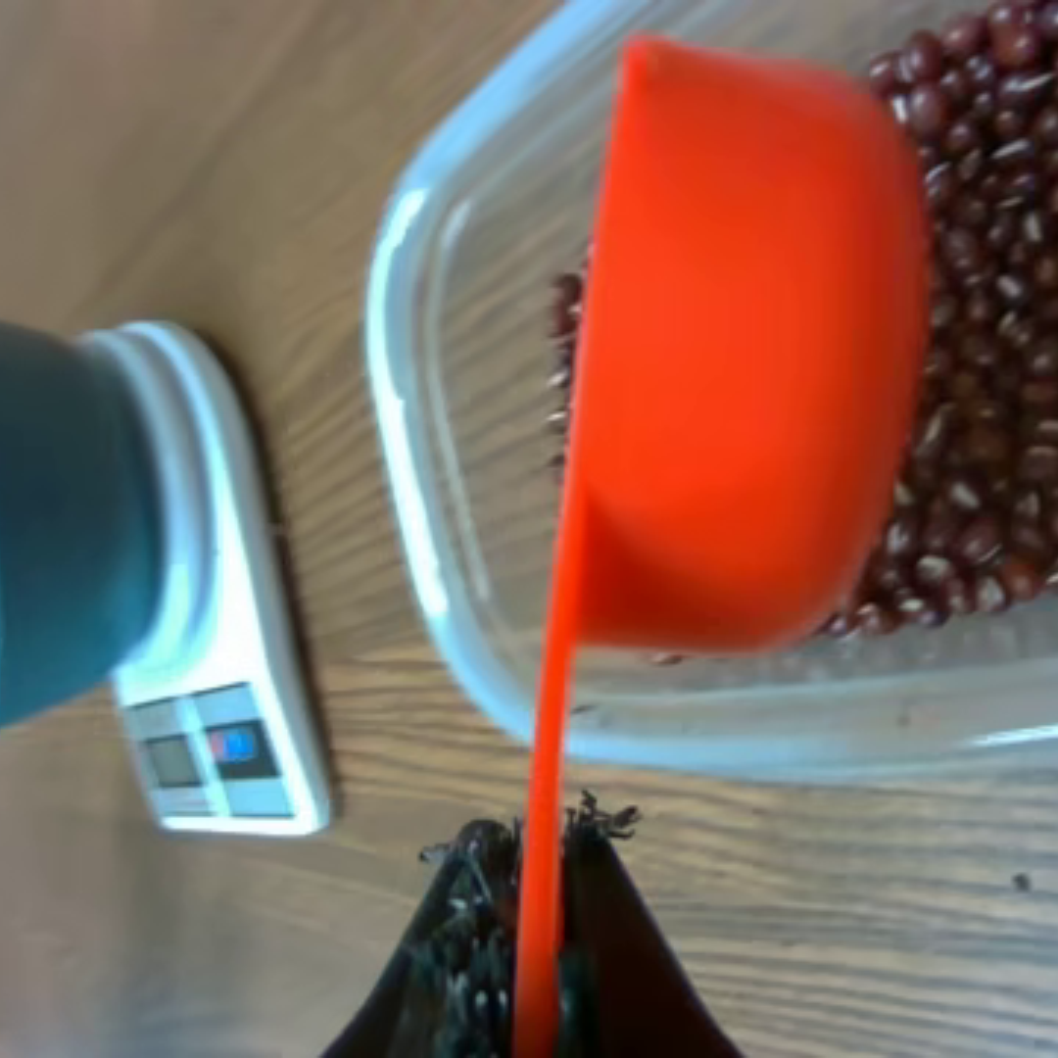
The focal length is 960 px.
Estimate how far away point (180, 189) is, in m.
0.409
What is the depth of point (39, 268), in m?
0.552
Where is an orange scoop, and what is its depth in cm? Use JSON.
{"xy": [756, 298], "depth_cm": 9.3}
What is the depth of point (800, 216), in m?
0.095
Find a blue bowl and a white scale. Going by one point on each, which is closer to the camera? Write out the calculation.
Blue bowl: at (19, 489), depth ~ 30.6 cm
White scale: at (207, 680), depth ~ 38.5 cm
Compare the depths: 30.6 < 38.5
Closer to the camera: blue bowl
